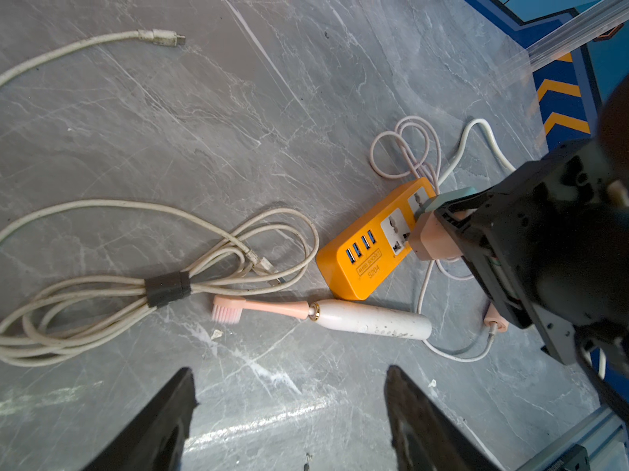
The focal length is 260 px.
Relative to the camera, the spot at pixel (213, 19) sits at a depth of 224 mm.
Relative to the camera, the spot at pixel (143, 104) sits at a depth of 182 mm.
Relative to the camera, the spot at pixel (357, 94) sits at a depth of 310 mm.
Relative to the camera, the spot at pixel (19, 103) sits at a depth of 143 mm.
